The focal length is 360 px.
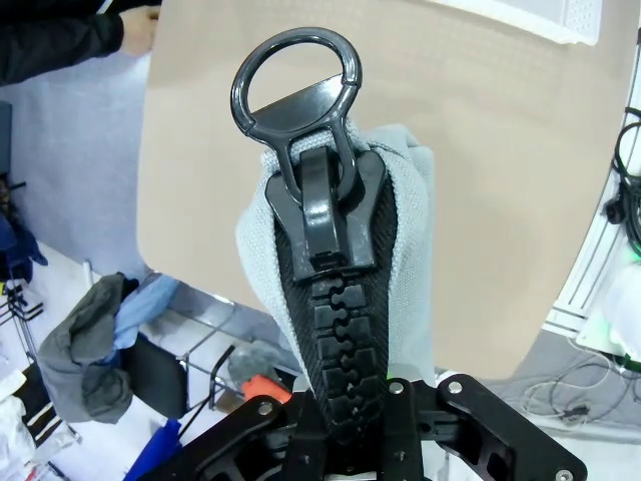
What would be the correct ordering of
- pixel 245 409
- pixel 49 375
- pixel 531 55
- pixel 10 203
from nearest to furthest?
pixel 245 409
pixel 531 55
pixel 49 375
pixel 10 203

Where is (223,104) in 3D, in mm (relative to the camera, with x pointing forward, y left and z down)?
(415, 122, -174)

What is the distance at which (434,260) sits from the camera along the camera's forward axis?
0.418 m

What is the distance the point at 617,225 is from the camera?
0.451 m

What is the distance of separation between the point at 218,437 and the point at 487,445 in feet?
0.240

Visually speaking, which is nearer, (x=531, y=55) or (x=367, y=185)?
(x=367, y=185)

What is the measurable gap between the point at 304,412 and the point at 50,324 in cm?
330.4

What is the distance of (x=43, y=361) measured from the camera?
1.141 metres

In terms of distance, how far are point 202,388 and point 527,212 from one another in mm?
2110

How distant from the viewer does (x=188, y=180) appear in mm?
465

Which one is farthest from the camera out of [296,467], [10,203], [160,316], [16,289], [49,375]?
[16,289]

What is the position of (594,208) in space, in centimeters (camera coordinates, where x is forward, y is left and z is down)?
(34.3, -31.9, -4.4)

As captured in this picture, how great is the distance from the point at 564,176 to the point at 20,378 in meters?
2.107

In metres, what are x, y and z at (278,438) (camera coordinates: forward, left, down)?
(0.094, 0.013, 0.055)

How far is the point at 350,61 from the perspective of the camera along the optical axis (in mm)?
97

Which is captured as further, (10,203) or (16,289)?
(16,289)

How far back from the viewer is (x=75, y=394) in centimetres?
129.6

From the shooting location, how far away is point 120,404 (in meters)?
1.481

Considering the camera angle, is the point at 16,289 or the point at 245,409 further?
the point at 16,289

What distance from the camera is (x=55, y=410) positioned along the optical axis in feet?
4.177

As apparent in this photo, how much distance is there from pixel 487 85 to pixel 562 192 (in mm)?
148

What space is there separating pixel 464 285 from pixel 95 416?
5.774 ft

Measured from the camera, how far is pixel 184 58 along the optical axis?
0.405 m
